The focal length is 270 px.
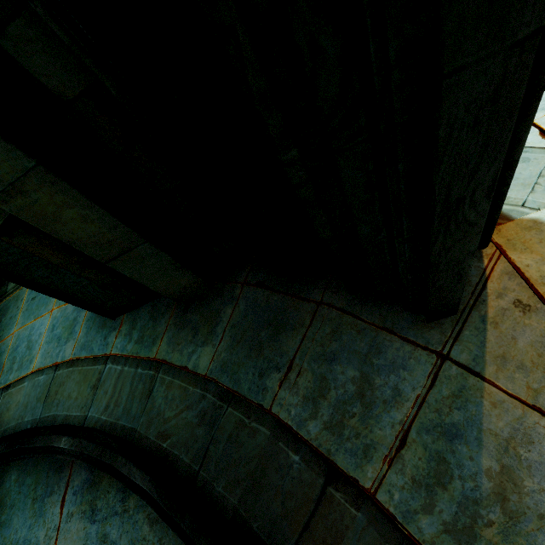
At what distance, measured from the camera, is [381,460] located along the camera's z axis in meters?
1.64

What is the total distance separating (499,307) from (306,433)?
4.96 feet

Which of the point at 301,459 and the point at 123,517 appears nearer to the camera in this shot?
the point at 301,459

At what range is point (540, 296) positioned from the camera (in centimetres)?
167

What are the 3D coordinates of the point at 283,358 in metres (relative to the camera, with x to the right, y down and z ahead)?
(0.09, 0.70, 2.20)

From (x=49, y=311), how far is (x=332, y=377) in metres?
4.43

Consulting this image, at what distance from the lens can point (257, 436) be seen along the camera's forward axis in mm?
2010

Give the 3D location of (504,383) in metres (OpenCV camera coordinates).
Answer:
(1.33, 0.64, 1.56)

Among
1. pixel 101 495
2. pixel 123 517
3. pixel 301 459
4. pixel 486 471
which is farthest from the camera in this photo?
pixel 101 495

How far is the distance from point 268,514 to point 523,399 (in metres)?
1.67

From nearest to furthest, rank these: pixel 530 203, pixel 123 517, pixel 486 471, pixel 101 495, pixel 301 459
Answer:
pixel 486 471 < pixel 301 459 < pixel 530 203 < pixel 123 517 < pixel 101 495

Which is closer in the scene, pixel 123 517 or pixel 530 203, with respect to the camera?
pixel 530 203

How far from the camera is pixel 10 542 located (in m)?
2.58

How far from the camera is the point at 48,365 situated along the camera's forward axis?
11.6 ft

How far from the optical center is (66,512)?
2475mm

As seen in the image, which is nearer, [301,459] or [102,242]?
[301,459]

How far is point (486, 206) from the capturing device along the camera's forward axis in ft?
3.14

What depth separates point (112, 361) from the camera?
3049 millimetres

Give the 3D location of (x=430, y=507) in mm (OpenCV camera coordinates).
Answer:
(847, 1258, 1461)

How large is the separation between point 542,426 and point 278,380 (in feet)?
5.06

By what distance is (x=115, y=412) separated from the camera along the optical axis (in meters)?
2.69

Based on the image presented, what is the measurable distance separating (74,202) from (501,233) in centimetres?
293

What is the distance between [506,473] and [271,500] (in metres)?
1.35
